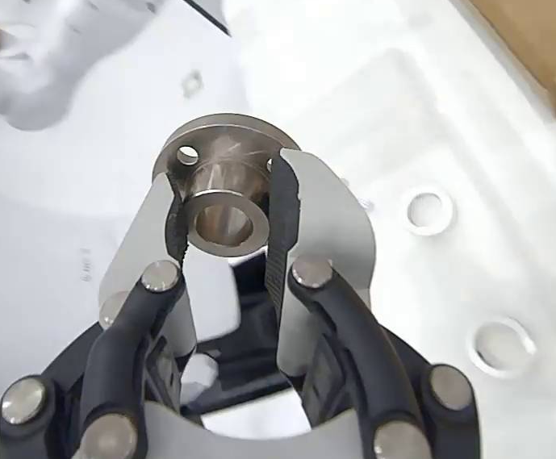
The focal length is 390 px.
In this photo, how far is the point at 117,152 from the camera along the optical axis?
2.199 meters

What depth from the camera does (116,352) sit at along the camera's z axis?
7.3 centimetres

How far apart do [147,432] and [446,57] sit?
1.478 feet

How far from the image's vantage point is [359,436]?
0.065 metres

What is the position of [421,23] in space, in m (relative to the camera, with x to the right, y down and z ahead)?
(0.163, -0.236, 0.426)

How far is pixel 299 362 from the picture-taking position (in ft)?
0.319

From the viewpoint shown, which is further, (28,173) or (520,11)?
(28,173)

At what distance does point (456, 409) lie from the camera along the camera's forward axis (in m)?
0.072

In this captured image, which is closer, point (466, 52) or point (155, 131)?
point (466, 52)

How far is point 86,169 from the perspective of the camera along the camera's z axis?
7.808 ft

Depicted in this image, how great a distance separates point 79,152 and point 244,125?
2793 millimetres

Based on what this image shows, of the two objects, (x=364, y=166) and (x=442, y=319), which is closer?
(x=442, y=319)

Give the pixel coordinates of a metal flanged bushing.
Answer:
(216,174)

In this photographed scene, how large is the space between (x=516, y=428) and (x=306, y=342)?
1.052ft

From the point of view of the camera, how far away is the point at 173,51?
2072 millimetres

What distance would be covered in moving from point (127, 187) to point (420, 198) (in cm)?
192.5

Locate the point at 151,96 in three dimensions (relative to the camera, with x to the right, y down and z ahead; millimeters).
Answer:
(-752, -754, 2118)

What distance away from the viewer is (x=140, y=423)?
0.063 metres
